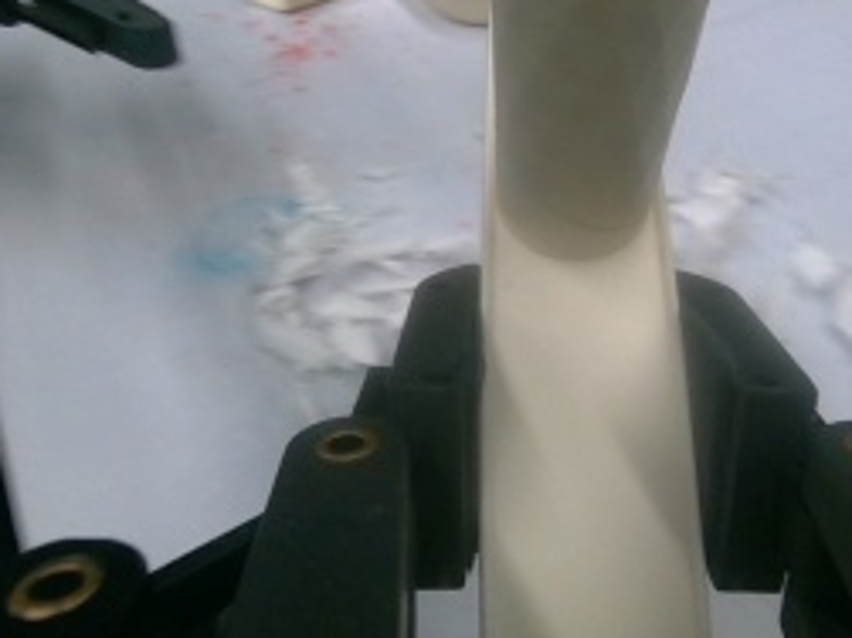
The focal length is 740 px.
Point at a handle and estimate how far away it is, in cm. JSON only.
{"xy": [592, 324], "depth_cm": 9.4}
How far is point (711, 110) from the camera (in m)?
0.357
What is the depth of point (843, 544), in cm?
6.3
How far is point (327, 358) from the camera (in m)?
0.264
